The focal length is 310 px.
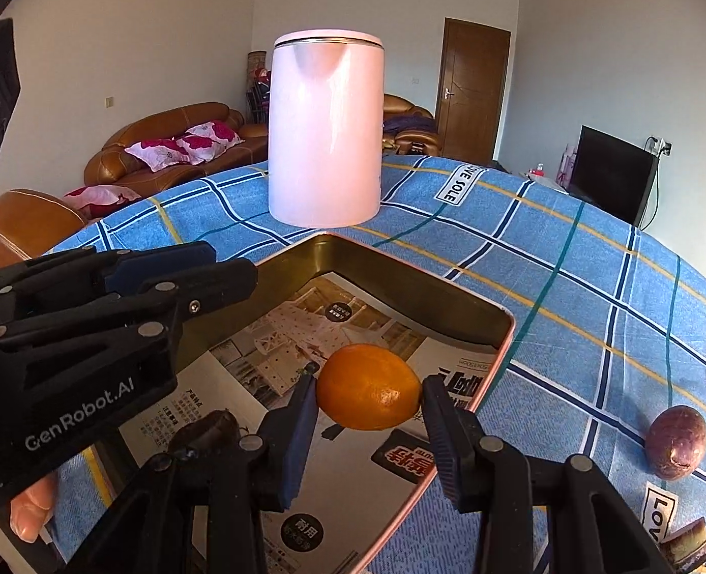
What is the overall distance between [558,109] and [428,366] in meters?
3.01

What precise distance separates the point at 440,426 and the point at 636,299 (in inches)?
12.18

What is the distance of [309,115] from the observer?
0.27 meters

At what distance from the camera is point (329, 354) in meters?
0.19

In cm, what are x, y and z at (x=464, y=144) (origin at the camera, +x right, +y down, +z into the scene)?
(150.9, -198.7, 379.4)

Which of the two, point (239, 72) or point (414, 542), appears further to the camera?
point (239, 72)

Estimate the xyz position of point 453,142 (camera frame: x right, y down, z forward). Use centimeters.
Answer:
(134.8, -200.2, 380.3)

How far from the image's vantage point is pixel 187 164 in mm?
1904

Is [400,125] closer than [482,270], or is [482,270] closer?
[482,270]

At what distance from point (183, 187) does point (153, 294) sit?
1.112 feet

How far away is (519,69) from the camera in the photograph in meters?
2.77

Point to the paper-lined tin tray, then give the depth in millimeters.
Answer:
[415,289], 198 millimeters

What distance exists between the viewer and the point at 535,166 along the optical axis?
2.58 metres

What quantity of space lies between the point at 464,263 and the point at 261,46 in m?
4.66

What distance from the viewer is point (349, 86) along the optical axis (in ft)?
0.84

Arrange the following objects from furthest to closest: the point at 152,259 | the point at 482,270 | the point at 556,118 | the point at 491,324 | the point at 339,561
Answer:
the point at 556,118 > the point at 482,270 > the point at 491,324 > the point at 152,259 > the point at 339,561

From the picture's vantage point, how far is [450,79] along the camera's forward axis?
3.30 meters

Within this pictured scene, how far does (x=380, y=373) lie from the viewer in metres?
0.11
